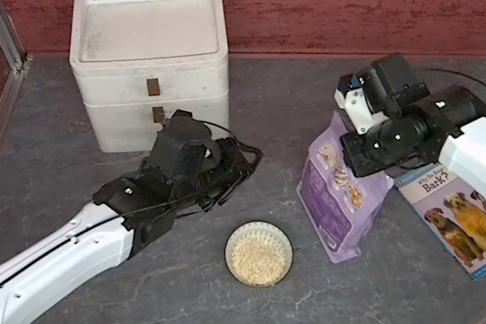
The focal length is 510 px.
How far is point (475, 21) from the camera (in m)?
1.186
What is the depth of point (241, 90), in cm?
117.1
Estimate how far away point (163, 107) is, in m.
0.962
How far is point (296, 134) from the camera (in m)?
1.091
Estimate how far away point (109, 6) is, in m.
0.984
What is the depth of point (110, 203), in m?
0.580
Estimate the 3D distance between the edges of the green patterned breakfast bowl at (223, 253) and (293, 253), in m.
0.121
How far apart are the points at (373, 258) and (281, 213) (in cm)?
18.3
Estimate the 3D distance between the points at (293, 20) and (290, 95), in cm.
18.0
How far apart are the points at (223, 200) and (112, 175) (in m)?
0.369
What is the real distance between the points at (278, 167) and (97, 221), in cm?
54.2
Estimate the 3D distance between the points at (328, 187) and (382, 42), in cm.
50.9
